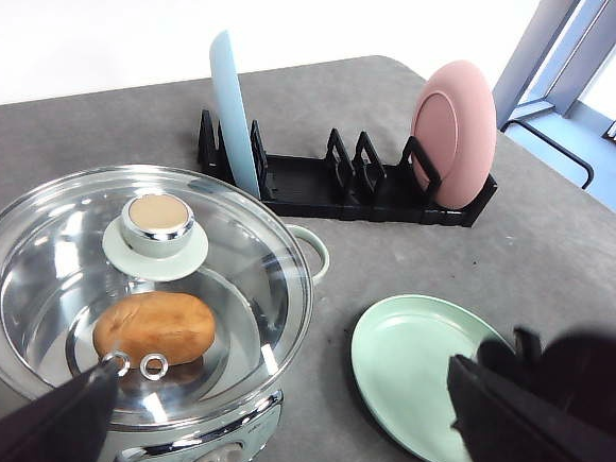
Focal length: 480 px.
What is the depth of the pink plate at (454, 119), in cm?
63.5
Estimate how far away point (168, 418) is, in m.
0.286
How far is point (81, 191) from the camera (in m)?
0.398
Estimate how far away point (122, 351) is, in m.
0.372
